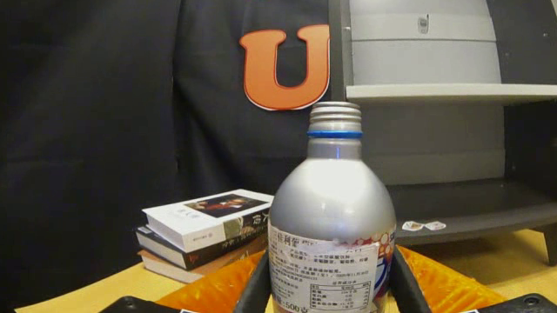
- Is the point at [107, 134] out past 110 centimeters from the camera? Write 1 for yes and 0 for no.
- 0
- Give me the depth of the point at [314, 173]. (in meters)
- About 0.117 meters.
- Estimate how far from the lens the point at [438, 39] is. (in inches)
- About 19.0 inches.
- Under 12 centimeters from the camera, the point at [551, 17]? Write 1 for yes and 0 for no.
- 0
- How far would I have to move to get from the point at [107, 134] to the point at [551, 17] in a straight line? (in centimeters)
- About 102.8 centimeters.
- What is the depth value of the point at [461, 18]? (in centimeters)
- About 45.4 centimeters.
